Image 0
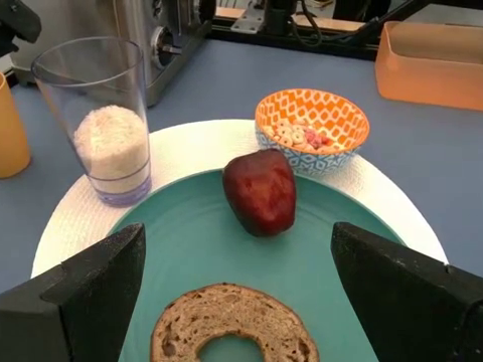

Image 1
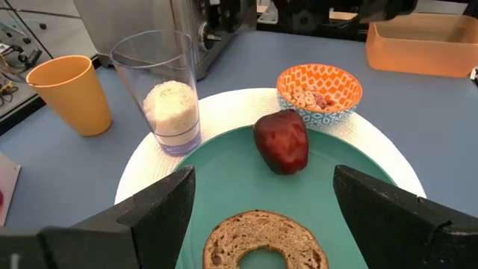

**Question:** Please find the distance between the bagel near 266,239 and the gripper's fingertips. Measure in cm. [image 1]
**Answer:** 14.1 centimetres

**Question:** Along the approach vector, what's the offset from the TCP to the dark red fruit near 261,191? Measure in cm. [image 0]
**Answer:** 15.1 centimetres

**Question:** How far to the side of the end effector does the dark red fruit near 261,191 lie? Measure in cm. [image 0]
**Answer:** Right by 3.4 centimetres

